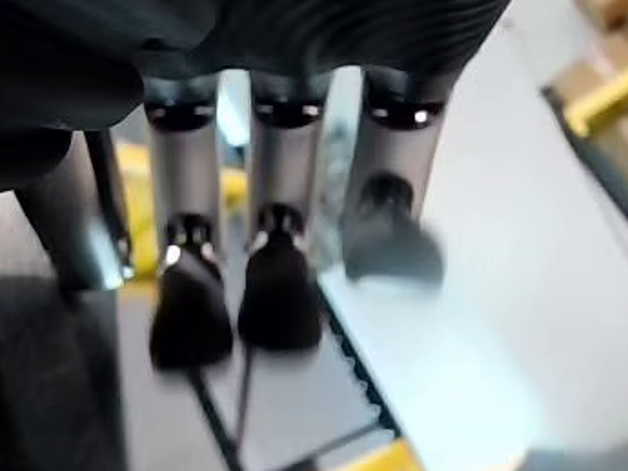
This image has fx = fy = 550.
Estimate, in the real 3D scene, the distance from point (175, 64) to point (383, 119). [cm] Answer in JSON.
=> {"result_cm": 5.0}
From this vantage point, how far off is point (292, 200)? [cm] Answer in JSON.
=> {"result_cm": 14.3}
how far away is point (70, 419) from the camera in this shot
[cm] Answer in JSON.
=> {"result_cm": 7.0}
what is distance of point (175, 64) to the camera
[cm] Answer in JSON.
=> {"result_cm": 8.9}
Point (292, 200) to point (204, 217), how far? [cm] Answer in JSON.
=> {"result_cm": 2.3}
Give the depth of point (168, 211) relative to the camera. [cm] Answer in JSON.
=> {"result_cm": 13.0}
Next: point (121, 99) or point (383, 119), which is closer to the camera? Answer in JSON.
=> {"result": "point (121, 99)"}
